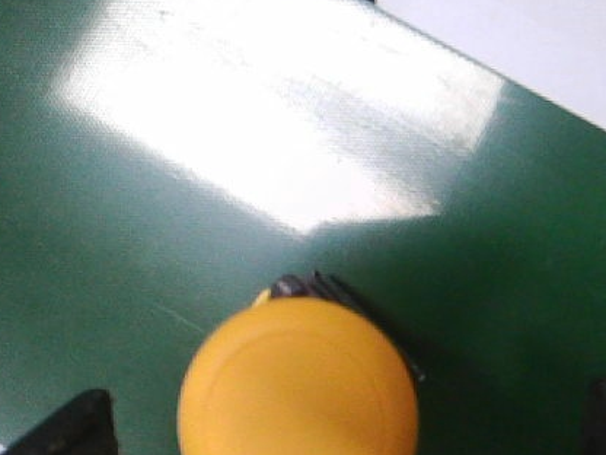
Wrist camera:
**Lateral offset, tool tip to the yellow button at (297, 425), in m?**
left: 0.011

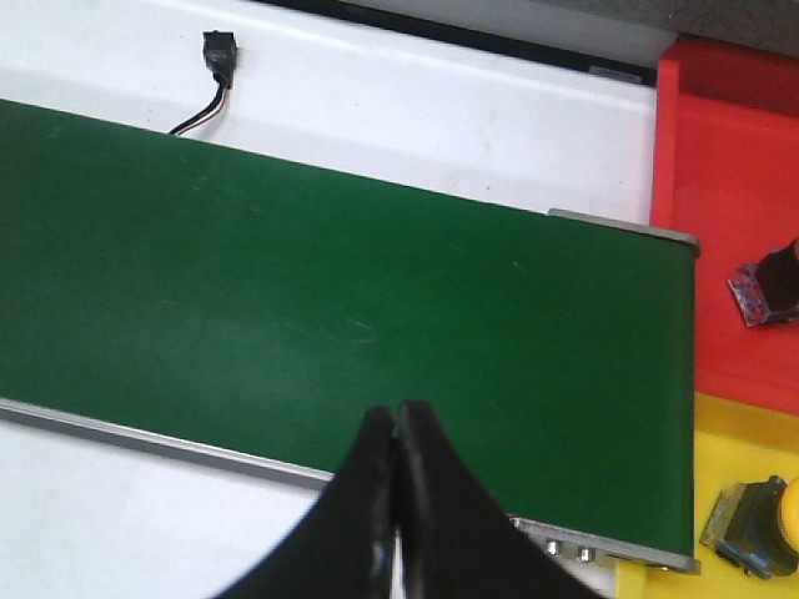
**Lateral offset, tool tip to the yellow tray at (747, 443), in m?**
right: 0.187

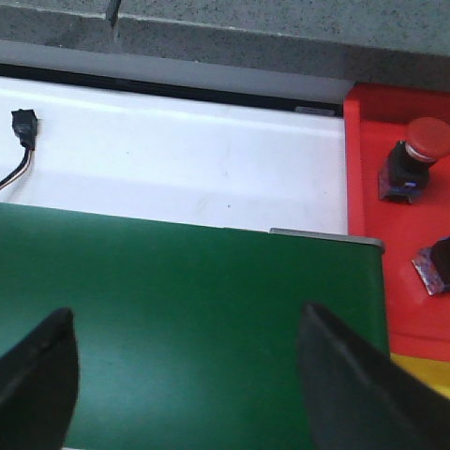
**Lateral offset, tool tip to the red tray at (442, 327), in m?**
right: 0.192

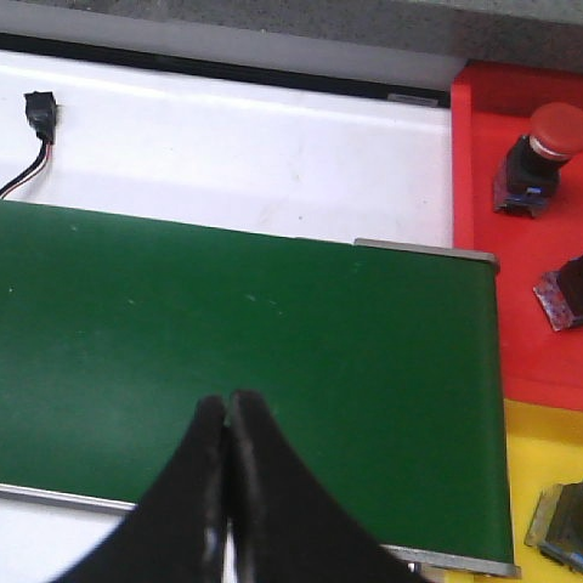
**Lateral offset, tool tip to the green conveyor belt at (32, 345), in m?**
left: 0.101

